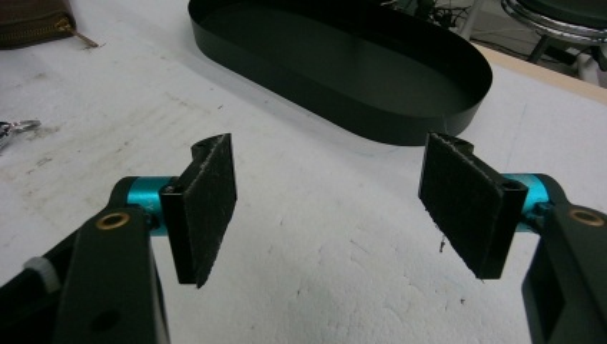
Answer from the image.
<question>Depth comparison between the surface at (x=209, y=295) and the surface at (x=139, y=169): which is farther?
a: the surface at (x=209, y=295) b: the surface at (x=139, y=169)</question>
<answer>b: the surface at (x=139, y=169)</answer>
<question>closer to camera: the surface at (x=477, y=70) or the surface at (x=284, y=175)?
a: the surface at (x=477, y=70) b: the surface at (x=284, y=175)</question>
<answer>b: the surface at (x=284, y=175)</answer>
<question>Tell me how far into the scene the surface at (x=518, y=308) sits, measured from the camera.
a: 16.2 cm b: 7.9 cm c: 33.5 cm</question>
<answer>a: 16.2 cm</answer>
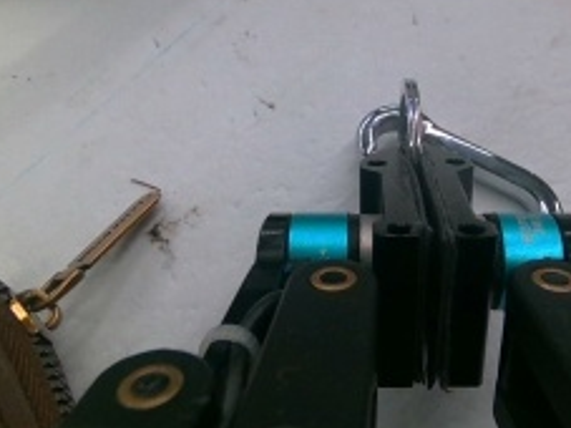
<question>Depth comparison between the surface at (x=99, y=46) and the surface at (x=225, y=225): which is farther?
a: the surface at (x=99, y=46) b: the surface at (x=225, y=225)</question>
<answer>a: the surface at (x=99, y=46)</answer>
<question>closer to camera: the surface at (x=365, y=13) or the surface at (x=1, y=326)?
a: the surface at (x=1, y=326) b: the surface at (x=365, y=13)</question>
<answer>a: the surface at (x=1, y=326)</answer>
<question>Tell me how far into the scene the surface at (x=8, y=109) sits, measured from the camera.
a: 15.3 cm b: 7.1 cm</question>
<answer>a: 15.3 cm</answer>
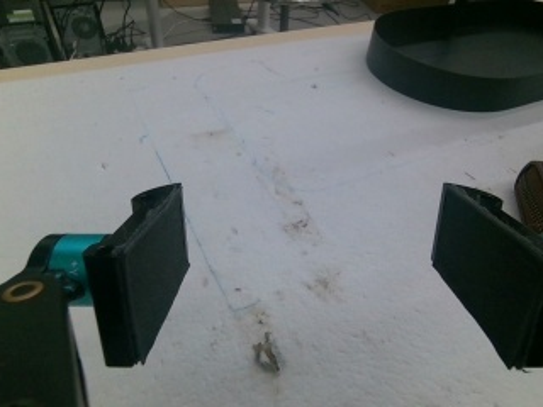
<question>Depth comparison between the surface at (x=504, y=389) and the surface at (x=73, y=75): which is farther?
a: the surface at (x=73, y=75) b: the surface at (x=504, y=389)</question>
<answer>a: the surface at (x=73, y=75)</answer>
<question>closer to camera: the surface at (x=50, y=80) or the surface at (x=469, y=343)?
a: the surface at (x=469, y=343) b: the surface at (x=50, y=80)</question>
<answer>a: the surface at (x=469, y=343)</answer>
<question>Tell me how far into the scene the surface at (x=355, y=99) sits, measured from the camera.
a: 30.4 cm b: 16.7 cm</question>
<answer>a: 30.4 cm</answer>
